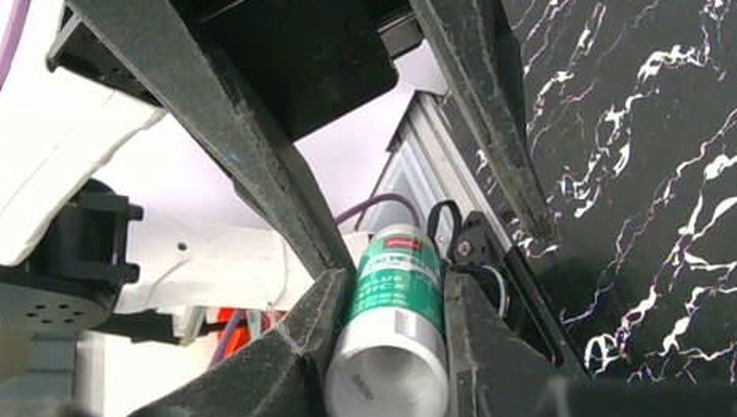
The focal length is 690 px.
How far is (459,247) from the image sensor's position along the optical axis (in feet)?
2.319

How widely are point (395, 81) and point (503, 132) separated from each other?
65mm

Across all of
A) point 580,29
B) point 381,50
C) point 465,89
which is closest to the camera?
point 465,89

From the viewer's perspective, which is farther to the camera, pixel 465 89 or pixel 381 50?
pixel 381 50

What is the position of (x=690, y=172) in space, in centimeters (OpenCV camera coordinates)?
(22.7, -2.5, 46.8)

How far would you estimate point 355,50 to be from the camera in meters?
0.199

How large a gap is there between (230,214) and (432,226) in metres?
0.281

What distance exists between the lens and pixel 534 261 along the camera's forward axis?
611mm

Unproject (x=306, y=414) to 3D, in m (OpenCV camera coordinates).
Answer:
(-0.006, 0.022, 0.073)

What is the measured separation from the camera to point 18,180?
376mm

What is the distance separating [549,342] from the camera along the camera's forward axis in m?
0.568

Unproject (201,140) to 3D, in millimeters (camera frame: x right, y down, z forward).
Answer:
(-38, -16, 164)

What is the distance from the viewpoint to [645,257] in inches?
19.43

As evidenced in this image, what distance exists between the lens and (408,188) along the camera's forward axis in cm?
84.6

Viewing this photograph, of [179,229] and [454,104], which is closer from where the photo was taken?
[179,229]

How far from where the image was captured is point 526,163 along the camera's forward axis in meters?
0.154

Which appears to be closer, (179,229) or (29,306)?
(29,306)

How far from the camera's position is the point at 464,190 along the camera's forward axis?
73.7 cm

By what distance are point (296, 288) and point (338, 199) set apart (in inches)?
14.93

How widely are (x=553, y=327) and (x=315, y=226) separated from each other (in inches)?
17.79

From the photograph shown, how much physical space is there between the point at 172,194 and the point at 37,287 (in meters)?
0.416

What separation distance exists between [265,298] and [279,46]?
15.08 inches

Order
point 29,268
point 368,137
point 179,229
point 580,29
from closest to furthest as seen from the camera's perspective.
point 29,268
point 179,229
point 580,29
point 368,137
